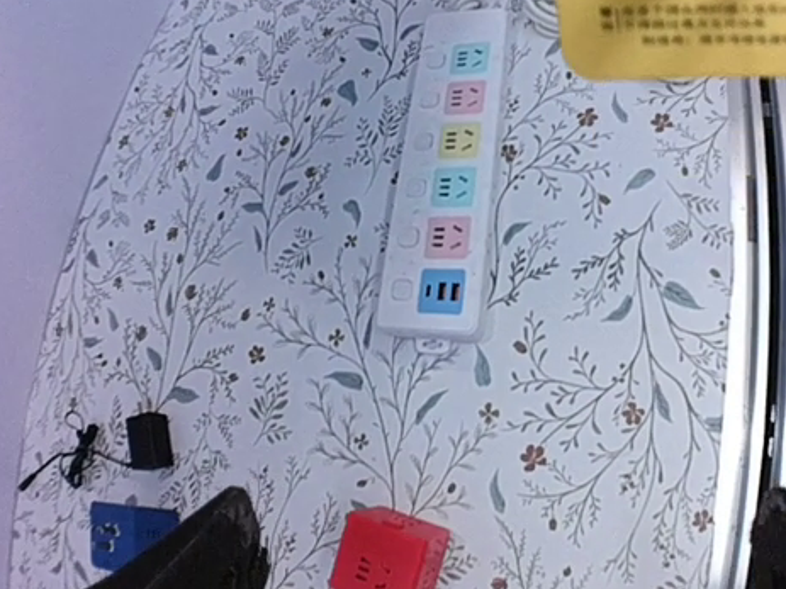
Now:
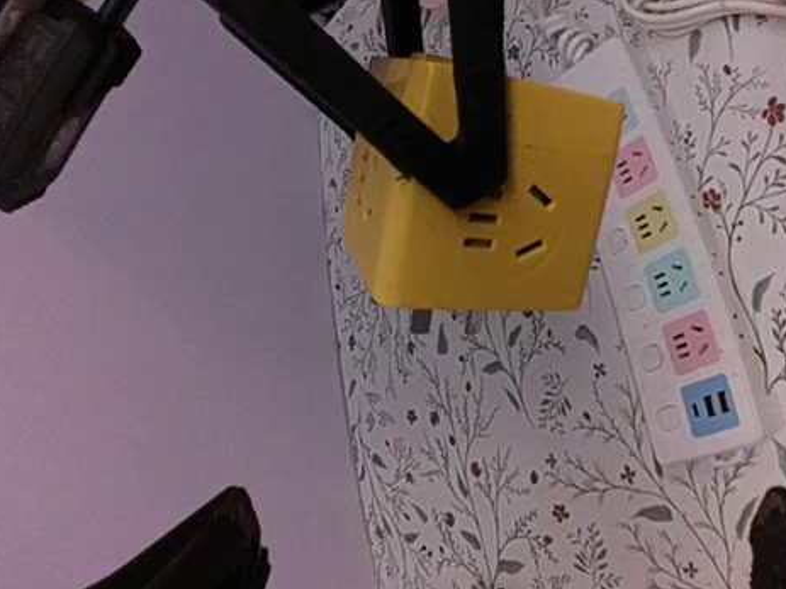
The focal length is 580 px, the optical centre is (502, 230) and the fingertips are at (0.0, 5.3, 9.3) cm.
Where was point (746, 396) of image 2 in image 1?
[474, 295]
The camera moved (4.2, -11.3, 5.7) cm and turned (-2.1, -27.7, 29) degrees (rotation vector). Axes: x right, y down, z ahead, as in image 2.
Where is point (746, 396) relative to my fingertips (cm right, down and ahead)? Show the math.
In image 1: (474, 295)
Lens distortion: too large to triangulate
Estimated depth ≈ 31.5 cm
Right of the camera ≈ 14.5 cm
Down from the camera ≈ 9.8 cm
From the fingertips = (right, down, depth) − fingertips = (14.5, 9.8, 31.5) − (0.0, 5.3, 9.3) = (14.5, 4.5, 22.2) cm
Would the fingertips close on that exact spot? no
